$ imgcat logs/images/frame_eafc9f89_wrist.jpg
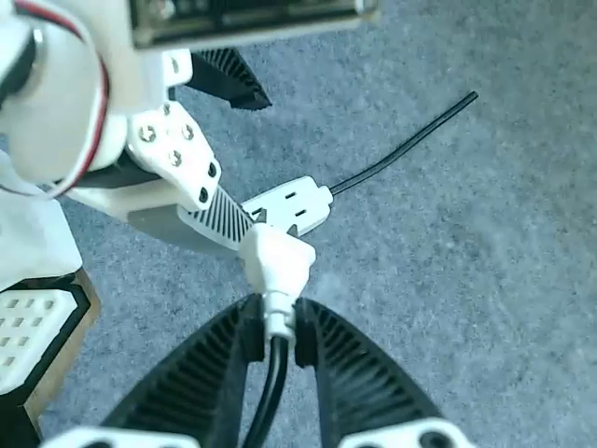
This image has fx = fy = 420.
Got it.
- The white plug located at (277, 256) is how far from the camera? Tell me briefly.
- Estimated at 5.2 inches.
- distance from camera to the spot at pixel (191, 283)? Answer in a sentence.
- It's about 9.5 inches away.
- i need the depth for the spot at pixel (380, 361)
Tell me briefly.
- Estimated at 3.8 inches.
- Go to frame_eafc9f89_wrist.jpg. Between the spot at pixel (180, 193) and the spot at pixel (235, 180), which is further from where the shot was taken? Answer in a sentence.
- The spot at pixel (235, 180) is farther.
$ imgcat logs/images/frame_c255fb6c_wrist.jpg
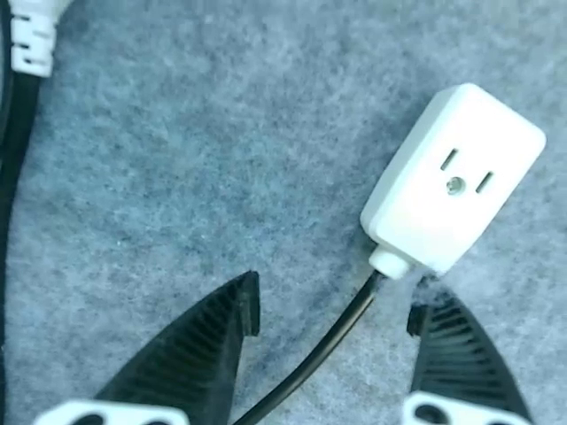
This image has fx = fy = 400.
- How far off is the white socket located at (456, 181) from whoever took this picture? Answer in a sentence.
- It's roughly 4.3 inches from the lens.
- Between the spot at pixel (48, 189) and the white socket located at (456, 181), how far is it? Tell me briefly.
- Estimated: 4.7 inches.
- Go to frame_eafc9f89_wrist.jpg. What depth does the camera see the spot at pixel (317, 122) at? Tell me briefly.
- Roughly 10.8 inches.
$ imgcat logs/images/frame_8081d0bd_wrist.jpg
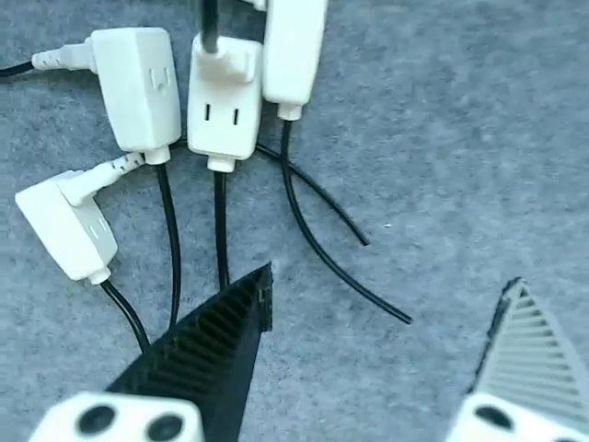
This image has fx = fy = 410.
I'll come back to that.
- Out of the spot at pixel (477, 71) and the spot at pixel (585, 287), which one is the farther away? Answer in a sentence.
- The spot at pixel (585, 287) is further.
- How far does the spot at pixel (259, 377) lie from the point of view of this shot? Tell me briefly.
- Looks like 9.8 inches.
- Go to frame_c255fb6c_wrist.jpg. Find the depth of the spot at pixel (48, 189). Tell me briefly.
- Looks like 4.8 inches.
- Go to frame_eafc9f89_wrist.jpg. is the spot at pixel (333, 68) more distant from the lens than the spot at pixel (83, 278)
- Yes
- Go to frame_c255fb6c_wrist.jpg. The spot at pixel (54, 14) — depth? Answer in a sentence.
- It's about 4.3 inches away.
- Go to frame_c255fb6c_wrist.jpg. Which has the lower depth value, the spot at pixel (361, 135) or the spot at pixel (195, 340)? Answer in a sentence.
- The spot at pixel (195, 340) is in front.
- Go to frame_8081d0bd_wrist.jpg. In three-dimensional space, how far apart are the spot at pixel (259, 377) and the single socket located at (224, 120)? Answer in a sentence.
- They're about 6.1 inches apart.
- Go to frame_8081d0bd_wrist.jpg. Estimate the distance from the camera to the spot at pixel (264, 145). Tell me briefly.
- Approximately 7.8 inches.
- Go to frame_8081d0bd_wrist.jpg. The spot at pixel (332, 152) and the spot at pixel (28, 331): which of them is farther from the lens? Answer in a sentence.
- My answer is the spot at pixel (28, 331).
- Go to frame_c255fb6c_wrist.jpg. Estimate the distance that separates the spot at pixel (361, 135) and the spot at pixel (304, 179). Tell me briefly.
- approx 0.9 inches
